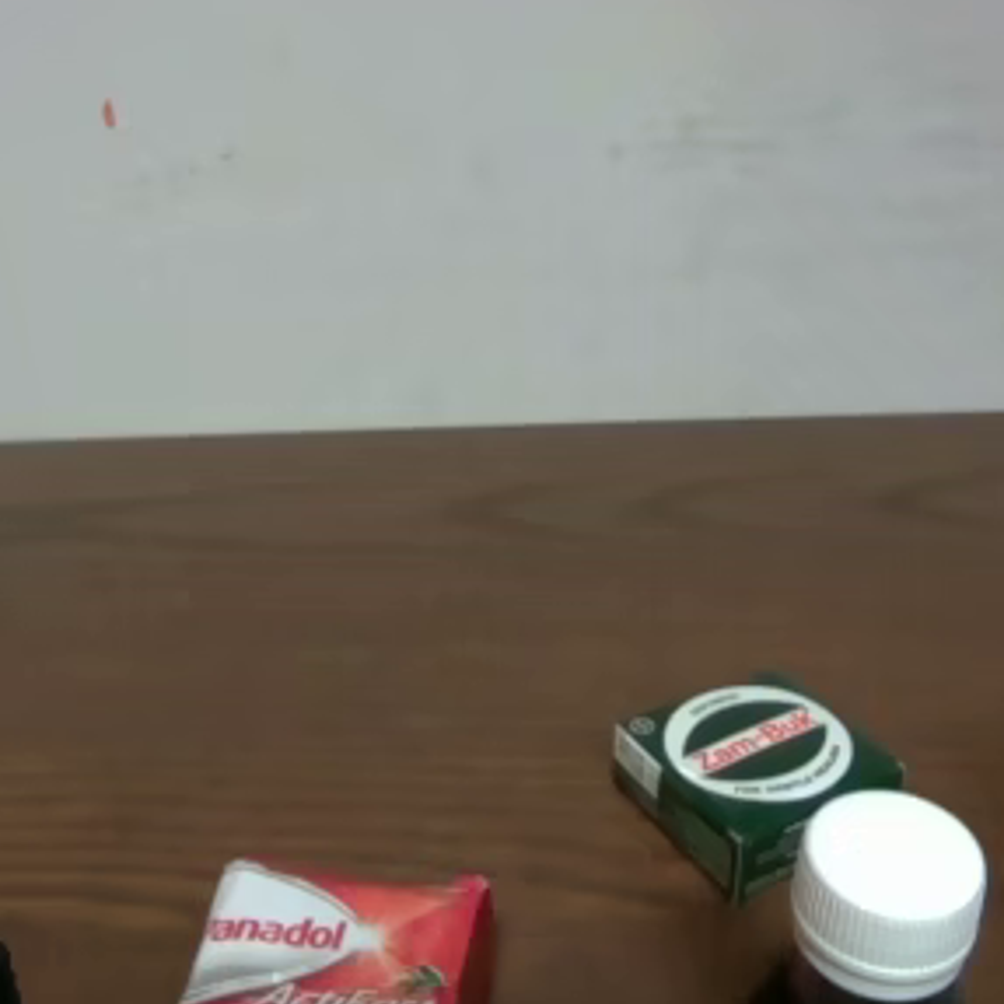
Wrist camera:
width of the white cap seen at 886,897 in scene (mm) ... 29
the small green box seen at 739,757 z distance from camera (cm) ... 34
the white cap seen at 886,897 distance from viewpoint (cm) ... 18
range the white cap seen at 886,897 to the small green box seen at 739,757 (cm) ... 16
